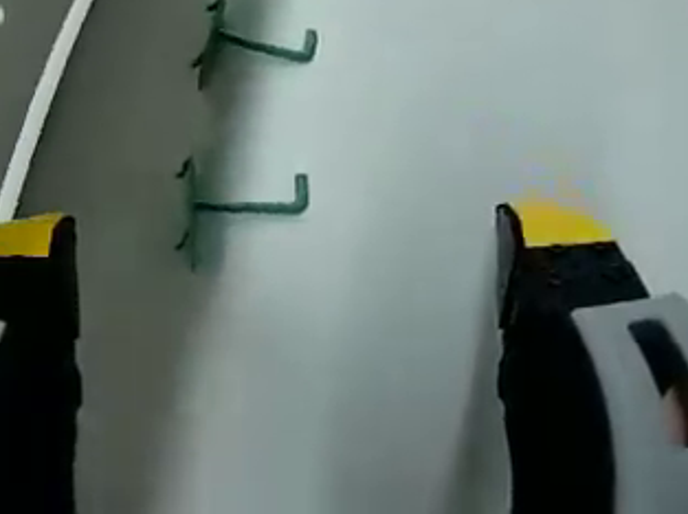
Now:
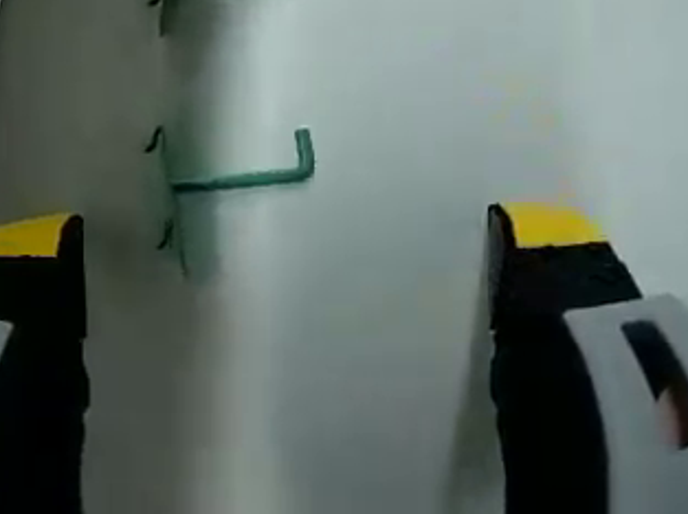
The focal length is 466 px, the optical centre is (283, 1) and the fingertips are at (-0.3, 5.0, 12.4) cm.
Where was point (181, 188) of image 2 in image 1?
[201, 206]
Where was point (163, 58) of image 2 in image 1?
[200, 107]
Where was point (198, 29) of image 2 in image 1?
[228, 90]
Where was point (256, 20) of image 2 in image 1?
[274, 87]
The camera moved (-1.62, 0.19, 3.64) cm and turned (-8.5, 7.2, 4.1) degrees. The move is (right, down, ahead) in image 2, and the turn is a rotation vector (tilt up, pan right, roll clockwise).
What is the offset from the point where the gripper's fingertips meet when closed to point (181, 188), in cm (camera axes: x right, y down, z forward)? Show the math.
Match in image 1: (201, 206)
Lens distortion: too large to triangulate
Depth ~ 12.6 cm
Right of the camera ~ -3.0 cm
Down from the camera ~ 5.5 cm
From the fingertips = (right, down, depth) - fingertips = (-3.0, 5.5, 12.6) - (-0.3, 5.0, 12.4) = (-2.7, 0.5, 0.2) cm
Is that point where the fingertips would close? maybe
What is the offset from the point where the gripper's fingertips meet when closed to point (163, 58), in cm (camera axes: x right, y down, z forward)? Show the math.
Match in image 1: (200, 107)
Lens distortion: small
With the camera's turn undone = (200, 107) rotated by (8.5, -7.2, -4.1) degrees = (146, 46)
Parallax in x = 146 - 163 = -17 px
Pixels from centre = 146 - 283 = -137 px
Depth = (focal length * move right - pixels from centre * move ahead) / parallax = (466 * (-1.62) - (-137) * 3.64) / (-17) = (-754.92 - (-498.68)) / (-17) = -256.24 / (-17) = 15.1 cm
Right of the camera = (x - centre x) * depth / focal length = (163 - 283) * 15.1 / 466 = -3.9 cm
Down from the camera = (y - centre y) * depth / focal length = (58 - 1) * 15.1 / 466 = 1.8 cm
From the fingertips = (right, down, depth) - fingertips = (-3.9, 1.8, 15.1) - (-0.3, 5.0, 12.4) = (-3.6, -3.2, 2.7) cm
Is that point where the fingertips would close? no
